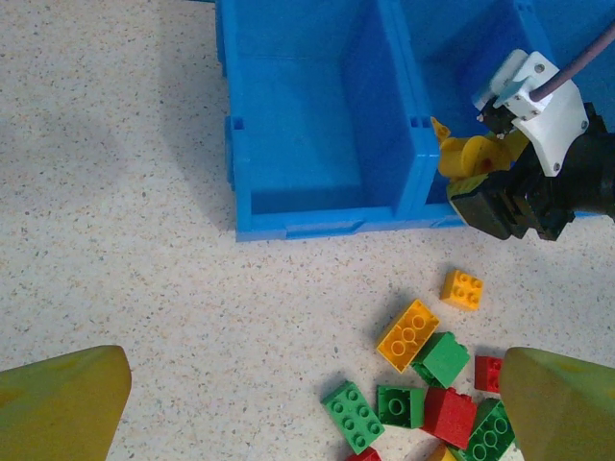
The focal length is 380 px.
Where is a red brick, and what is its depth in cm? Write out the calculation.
Position in the image: (449, 410)
Edge pixels: (441, 439), (455, 390)
Span in pixels = √((455 - 441)² + (439 - 390)²) = 51 px
Real span ≈ 4.2 cm
Distance from the camera = focal length · real span / span in pixels = 380 · 4.2 / 51 = 31.3 cm
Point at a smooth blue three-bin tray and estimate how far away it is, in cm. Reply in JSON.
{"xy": [338, 82], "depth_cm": 43.8}
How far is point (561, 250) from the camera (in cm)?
43.2
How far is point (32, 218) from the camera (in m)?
0.330
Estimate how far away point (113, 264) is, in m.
0.332
